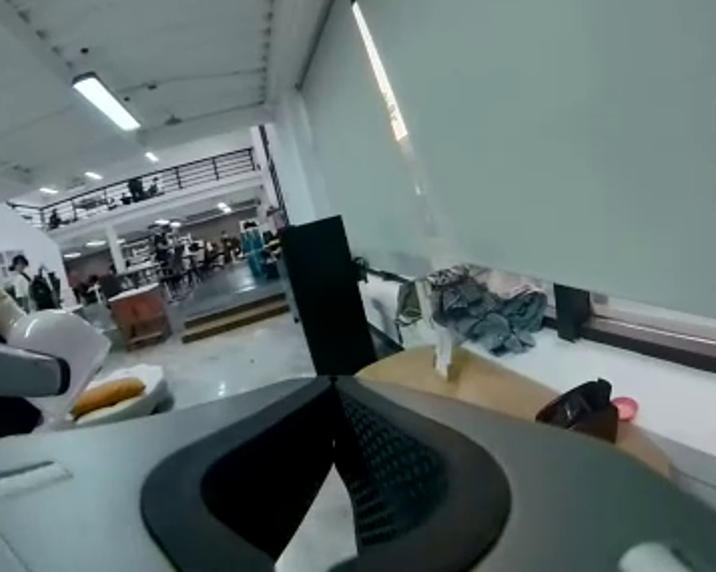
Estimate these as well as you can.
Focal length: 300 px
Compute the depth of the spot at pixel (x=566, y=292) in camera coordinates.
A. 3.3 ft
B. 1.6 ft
A
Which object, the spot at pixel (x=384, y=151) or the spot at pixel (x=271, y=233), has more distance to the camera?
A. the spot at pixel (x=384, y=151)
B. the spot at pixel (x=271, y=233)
B
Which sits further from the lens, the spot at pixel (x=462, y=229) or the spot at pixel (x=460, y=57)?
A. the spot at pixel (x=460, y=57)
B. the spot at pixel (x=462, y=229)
B
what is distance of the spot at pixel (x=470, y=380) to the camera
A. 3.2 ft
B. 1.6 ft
A
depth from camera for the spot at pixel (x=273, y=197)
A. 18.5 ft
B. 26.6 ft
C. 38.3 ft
A
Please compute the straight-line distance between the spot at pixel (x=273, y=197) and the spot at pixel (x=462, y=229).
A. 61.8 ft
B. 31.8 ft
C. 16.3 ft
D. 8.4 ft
C
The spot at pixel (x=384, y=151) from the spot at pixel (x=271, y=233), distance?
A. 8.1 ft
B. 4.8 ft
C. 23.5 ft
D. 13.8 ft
D
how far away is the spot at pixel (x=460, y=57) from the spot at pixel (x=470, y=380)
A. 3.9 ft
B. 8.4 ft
A
